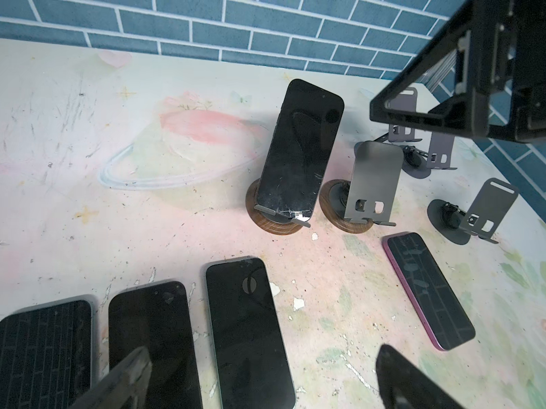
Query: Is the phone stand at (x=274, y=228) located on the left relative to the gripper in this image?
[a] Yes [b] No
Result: b
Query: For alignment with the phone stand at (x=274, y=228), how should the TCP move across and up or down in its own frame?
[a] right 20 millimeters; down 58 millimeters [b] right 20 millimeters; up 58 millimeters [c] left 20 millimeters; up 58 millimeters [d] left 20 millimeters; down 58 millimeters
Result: a
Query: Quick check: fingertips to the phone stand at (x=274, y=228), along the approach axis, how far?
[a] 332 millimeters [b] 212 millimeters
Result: b
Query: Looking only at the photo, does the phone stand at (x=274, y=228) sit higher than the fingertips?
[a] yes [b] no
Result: a
